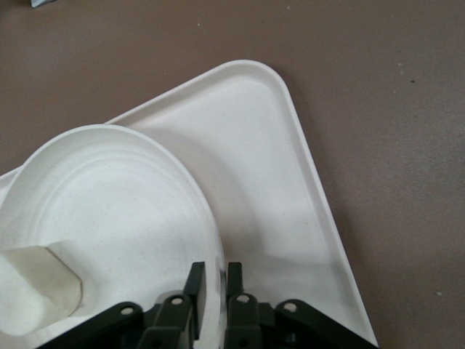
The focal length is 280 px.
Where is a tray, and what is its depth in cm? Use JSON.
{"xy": [253, 167], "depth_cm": 17.6}
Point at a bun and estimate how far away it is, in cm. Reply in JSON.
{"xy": [36, 287], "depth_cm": 17.9}
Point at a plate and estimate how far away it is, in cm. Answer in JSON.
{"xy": [109, 204], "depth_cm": 20.2}
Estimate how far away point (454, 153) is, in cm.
14.2
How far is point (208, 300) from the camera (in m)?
0.16
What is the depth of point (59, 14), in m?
0.26
